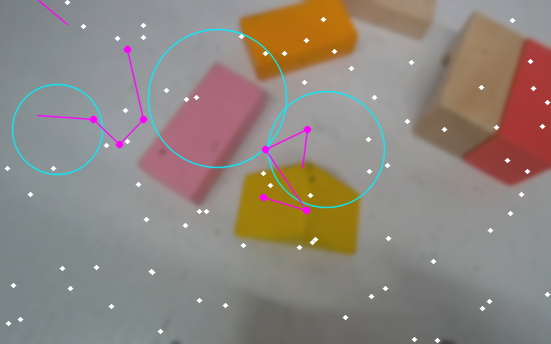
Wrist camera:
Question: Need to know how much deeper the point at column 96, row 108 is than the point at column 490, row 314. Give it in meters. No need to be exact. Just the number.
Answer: 0.03

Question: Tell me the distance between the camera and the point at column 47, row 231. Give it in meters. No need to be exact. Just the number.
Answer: 0.14

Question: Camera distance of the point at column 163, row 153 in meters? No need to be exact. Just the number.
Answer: 0.14

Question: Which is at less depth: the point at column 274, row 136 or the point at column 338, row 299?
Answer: point at column 338, row 299

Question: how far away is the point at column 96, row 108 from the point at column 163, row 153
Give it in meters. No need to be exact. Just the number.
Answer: 0.05

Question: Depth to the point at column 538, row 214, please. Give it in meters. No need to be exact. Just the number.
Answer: 0.14

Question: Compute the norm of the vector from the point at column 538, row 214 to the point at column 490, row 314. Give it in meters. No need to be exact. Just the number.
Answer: 0.06

